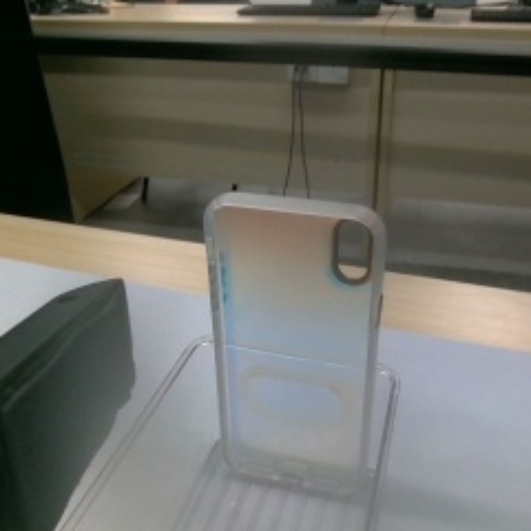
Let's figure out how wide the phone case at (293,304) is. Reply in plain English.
The width across the phone case at (293,304) works out to 7.3cm.
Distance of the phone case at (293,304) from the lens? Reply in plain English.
The z-distance from the camera to the phone case at (293,304) is 20.7cm.
